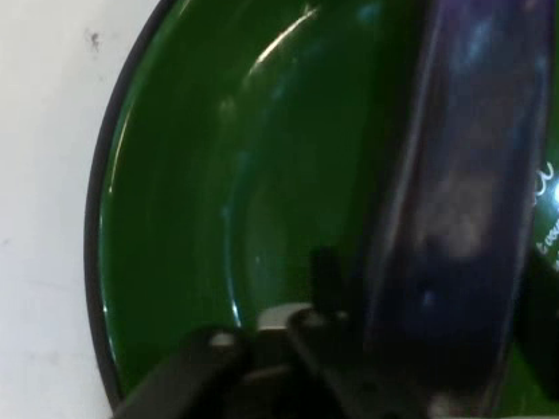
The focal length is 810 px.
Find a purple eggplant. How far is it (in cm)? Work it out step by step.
Pixel: (470, 96)
Edges: (412, 103), (546, 125)
Span in pixels = sqrt((546 - 412)^2 + (125 - 103)^2) = 136 px
Real span ≈ 2.9 cm
Distance from the camera = focal length * real span / span in pixels = 810 * 2.9 / 136 = 17.3 cm
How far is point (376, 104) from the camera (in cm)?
23.2
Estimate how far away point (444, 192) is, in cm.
17.4
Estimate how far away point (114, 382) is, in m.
0.21
